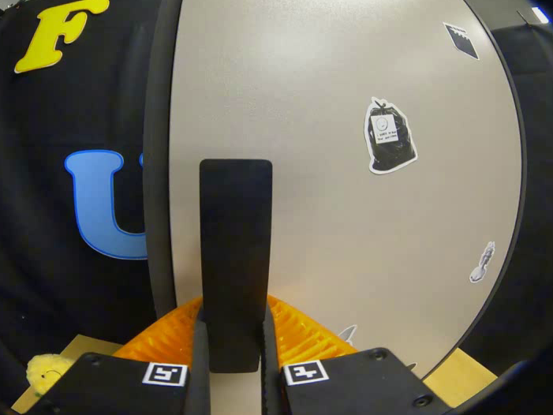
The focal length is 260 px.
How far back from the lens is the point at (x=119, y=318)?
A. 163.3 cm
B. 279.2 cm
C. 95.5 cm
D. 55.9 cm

D

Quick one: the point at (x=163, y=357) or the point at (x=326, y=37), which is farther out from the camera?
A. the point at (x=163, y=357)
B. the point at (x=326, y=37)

B

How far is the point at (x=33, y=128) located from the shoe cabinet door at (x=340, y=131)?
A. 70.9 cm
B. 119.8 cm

A

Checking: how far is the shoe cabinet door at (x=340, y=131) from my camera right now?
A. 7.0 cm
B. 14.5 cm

B

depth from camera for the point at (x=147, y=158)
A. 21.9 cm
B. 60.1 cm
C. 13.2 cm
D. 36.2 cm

C

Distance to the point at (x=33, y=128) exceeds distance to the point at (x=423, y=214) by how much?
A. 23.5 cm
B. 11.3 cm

A

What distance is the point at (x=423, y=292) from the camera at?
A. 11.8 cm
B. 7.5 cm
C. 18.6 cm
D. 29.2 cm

C

